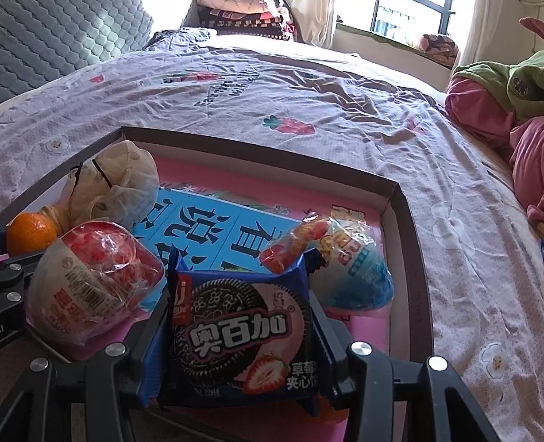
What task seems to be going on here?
A gripper seems to be picking up a packaged item from, or placing it into, an open box on a bed.
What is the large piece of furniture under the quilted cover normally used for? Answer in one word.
Sleeping
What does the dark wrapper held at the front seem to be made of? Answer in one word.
Plastic
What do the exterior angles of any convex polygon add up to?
360 degrees
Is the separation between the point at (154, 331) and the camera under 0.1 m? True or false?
True.
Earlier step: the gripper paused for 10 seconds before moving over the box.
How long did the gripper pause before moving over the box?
It paused for 10 seconds.
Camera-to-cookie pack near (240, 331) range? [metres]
0.086 m.
